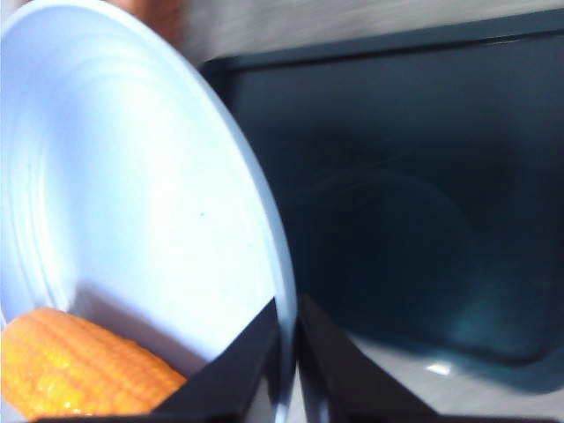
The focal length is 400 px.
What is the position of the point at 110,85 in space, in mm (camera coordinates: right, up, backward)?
(-68, 48, -153)

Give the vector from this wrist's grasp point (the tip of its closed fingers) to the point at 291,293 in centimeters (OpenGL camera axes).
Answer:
(0.0, 0.9, 2.4)

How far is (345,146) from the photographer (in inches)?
8.82

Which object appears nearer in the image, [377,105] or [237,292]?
[237,292]

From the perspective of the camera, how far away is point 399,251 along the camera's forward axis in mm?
199

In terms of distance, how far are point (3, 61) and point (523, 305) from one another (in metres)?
0.240

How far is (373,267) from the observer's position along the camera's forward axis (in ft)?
0.676

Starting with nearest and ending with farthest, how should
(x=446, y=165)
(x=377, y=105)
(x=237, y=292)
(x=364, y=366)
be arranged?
(x=364, y=366)
(x=237, y=292)
(x=446, y=165)
(x=377, y=105)

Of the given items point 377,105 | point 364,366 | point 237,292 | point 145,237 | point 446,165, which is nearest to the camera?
point 364,366

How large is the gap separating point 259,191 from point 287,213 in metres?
0.145

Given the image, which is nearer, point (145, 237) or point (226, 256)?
point (226, 256)

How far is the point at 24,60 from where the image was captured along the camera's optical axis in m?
0.164

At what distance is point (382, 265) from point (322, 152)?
2.92 inches

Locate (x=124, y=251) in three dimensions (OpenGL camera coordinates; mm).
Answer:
(-72, -18, -175)

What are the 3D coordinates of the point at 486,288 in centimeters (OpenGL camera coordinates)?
(8.6, -3.4, -17.4)

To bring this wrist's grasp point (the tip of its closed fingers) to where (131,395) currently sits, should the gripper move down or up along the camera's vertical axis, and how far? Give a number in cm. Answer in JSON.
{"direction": "down", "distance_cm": 3.6}

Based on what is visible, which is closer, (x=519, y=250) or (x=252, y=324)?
(x=252, y=324)

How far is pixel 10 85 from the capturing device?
17.6 centimetres

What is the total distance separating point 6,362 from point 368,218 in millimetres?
173

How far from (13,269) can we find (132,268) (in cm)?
8.3

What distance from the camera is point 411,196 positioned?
7.83 inches

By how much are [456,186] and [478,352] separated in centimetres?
7.5

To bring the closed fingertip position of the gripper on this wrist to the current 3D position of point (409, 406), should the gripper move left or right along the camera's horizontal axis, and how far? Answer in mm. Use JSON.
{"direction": "right", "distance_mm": 19}

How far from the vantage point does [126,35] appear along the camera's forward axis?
13.3 cm

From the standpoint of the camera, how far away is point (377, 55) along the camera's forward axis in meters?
0.219

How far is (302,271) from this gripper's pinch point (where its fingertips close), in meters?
0.107

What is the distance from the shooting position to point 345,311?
0.212m
